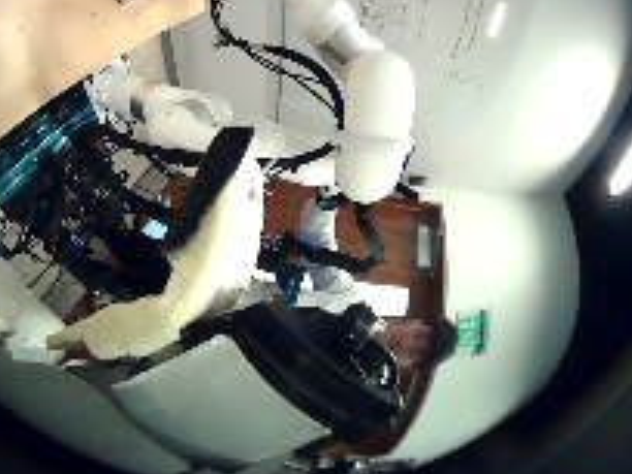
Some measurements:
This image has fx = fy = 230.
pixel <51, 66> depth estimate: 170mm
distance camera to pixel <438, 113>: 1172mm
pixel <373, 134> distance to camera: 271mm
